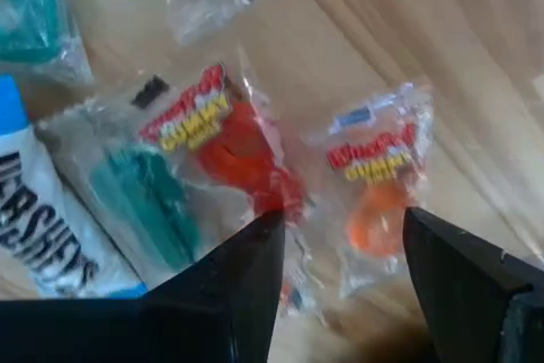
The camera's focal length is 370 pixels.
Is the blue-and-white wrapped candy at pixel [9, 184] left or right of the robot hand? left
